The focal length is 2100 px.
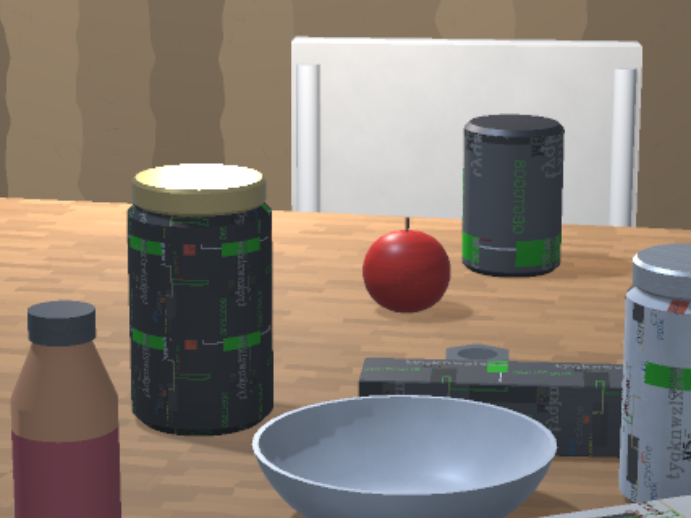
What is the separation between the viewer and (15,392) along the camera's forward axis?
3.116 ft

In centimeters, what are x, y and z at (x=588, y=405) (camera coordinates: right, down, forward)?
(13.3, 8.1, 115.1)

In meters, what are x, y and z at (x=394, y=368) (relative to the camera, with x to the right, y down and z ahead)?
(0.027, 0.061, 1.181)

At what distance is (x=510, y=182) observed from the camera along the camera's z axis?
1.521 meters

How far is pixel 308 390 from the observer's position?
4.188ft

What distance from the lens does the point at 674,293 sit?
1036 mm

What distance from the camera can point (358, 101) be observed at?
2.530 meters

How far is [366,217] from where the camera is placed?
1.732 m

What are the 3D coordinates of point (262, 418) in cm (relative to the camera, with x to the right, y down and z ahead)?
(-4.7, 9.1, 120.8)

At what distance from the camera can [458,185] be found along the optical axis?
8.367 feet

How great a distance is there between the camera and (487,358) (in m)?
1.293

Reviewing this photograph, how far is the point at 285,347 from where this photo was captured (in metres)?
1.367
